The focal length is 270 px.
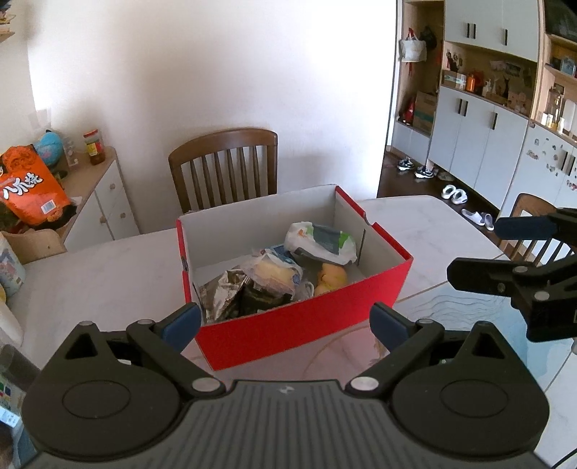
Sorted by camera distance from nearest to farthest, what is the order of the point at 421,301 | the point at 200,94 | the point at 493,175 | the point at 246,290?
the point at 246,290
the point at 421,301
the point at 200,94
the point at 493,175

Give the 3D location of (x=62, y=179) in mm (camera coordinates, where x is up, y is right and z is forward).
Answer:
(242, -880, 775)

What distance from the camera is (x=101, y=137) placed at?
85.0 centimetres

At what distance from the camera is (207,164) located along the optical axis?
1030mm

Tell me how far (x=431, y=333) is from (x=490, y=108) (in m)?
2.333

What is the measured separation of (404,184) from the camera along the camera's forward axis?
231.1 cm

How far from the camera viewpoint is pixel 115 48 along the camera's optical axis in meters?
0.663

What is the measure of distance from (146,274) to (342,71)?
1.082 m

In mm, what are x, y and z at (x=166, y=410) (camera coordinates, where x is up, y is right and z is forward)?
(-37, -26, 47)

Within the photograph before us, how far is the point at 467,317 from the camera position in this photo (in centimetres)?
35.8

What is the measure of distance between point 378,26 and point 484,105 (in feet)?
4.390

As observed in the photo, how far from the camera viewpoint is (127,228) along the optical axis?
99.7 cm

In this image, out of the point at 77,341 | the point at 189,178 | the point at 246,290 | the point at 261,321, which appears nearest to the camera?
the point at 77,341

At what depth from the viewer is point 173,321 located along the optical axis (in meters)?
0.103

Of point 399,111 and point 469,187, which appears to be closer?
point 469,187

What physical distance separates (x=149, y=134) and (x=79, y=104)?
35.6 centimetres

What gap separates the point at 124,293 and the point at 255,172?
84.0cm

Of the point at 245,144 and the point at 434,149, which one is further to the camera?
the point at 434,149

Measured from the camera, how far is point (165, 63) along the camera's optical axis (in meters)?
0.779

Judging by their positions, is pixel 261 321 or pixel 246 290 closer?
pixel 261 321

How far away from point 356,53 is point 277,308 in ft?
3.796

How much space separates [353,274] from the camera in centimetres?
44.4

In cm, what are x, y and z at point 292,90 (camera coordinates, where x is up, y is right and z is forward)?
(62.2, 2.9, 99.5)
